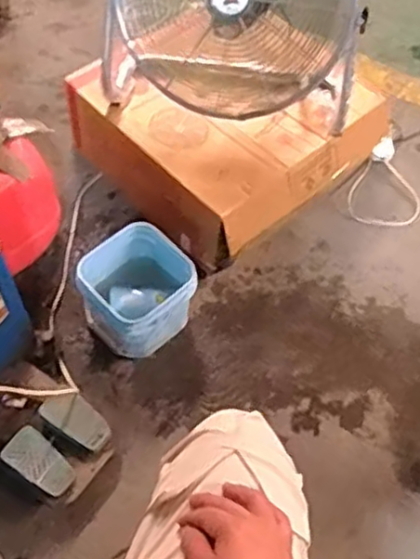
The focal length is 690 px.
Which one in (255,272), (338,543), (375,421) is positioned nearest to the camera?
(338,543)

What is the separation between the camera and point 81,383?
1518mm

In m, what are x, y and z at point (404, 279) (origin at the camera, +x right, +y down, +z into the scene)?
(0.483, -0.001, 1.701)

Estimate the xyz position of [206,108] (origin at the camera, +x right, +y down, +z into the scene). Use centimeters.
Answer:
(-0.7, -41.9, 169.3)

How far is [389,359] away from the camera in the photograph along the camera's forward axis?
62.42 inches

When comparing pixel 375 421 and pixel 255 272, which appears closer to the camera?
pixel 375 421

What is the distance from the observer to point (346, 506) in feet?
4.556

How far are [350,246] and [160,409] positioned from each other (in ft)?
2.116

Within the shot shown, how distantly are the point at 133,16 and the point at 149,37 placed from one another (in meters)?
0.063

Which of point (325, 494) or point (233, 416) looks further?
point (325, 494)

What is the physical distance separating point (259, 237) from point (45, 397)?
23.94 inches

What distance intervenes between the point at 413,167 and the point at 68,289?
979mm

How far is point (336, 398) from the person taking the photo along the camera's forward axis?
154.4 centimetres

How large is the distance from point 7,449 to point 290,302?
0.717 meters

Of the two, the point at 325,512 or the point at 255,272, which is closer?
the point at 325,512

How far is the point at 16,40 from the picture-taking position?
82.44 inches

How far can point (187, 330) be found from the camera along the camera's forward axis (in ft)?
5.270

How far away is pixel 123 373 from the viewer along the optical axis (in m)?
1.538

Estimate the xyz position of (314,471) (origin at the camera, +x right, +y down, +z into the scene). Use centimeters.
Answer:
(21.9, 40.1, 144.1)

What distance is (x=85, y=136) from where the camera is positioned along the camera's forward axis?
184.3 centimetres

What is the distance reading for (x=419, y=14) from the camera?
2264 millimetres

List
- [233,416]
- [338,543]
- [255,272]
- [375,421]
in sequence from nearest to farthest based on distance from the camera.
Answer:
[233,416], [338,543], [375,421], [255,272]

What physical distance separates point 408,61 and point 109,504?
5.186 ft
